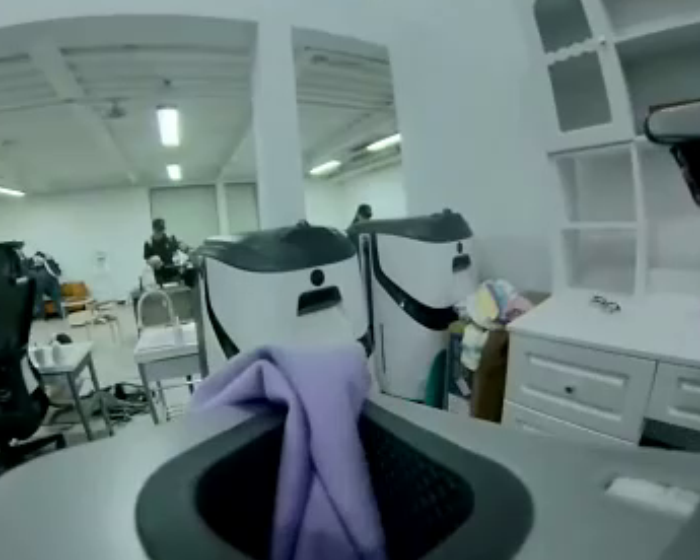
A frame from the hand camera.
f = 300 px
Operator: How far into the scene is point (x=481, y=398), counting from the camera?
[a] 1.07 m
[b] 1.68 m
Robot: [a]
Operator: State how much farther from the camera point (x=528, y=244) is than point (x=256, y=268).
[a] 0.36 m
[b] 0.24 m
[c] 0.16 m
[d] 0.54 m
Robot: [d]
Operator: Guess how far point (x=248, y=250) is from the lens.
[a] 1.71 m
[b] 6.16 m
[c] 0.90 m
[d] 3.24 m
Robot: [c]
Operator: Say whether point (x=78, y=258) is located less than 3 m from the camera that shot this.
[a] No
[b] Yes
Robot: [a]
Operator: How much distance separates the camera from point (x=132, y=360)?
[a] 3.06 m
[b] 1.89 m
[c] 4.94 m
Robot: [a]
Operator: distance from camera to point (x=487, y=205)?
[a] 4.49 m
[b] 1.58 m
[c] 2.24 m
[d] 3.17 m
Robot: [b]
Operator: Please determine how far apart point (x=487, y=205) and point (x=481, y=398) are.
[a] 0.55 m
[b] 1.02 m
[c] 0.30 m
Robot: [b]
